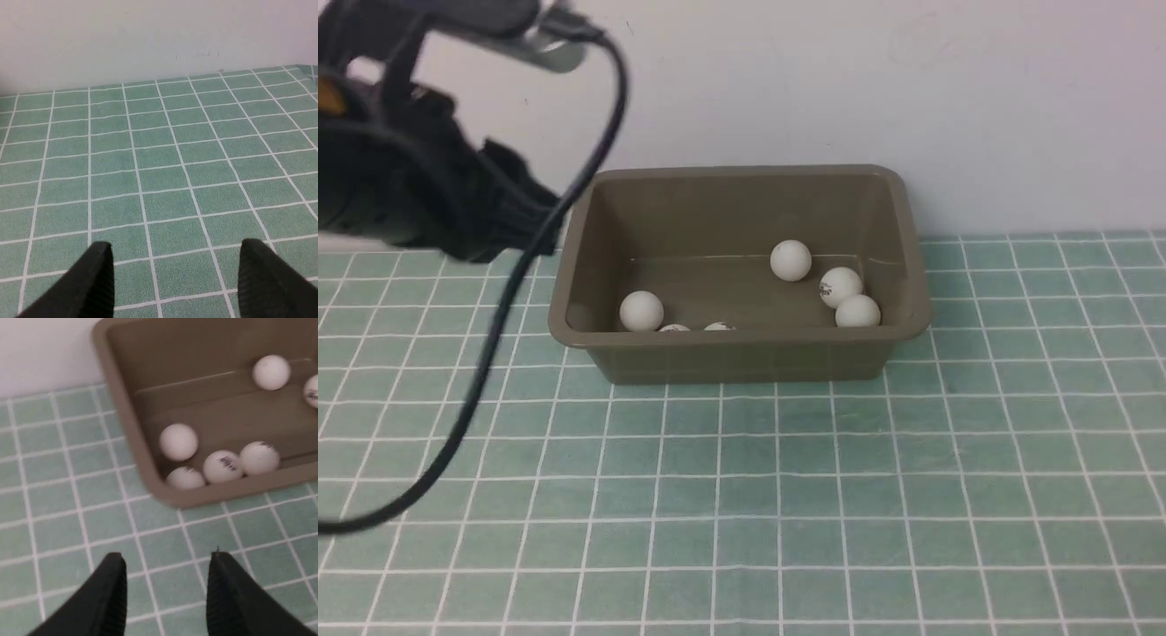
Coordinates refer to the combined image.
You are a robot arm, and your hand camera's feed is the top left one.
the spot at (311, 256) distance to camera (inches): 12.2
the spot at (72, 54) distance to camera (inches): 21.6
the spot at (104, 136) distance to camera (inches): 18.3
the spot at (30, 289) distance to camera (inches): 11.5
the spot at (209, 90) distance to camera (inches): 21.7
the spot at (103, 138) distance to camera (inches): 18.1
